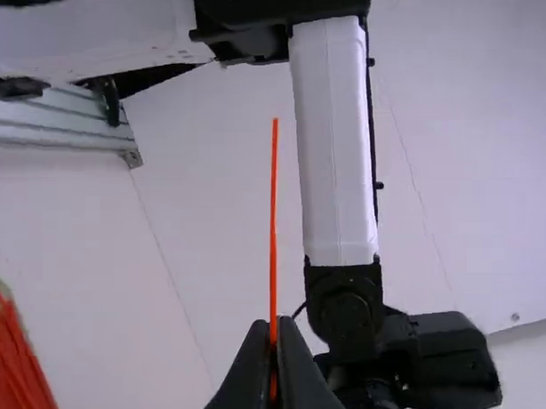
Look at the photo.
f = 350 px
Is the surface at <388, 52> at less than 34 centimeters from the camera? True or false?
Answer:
False.
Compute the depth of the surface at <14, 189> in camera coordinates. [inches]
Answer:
Roughly 19.4 inches.
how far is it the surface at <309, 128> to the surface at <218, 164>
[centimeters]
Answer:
Roughly 55.8 centimeters.
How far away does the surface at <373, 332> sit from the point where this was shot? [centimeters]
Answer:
Roughly 25.1 centimeters.
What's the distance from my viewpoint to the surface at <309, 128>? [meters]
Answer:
Roughly 0.250 meters.
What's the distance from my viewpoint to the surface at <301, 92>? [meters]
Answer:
Roughly 0.250 meters.
